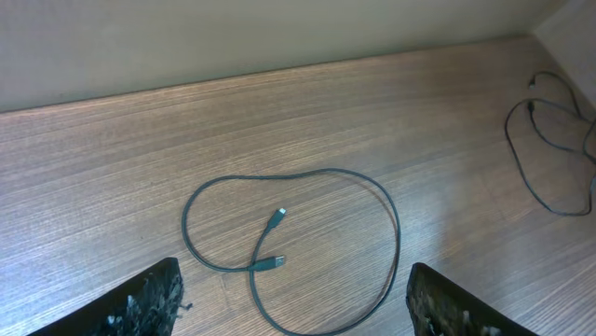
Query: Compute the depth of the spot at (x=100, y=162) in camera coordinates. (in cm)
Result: 38.0 cm.
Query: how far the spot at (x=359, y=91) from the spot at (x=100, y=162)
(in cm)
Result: 42.6 cm.
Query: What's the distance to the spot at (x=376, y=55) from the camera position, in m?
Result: 0.607 m.
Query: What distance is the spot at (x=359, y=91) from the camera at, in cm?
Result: 55.4 cm.
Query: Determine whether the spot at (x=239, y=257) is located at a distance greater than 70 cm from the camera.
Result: No.
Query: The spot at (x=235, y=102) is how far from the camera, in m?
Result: 0.471 m.
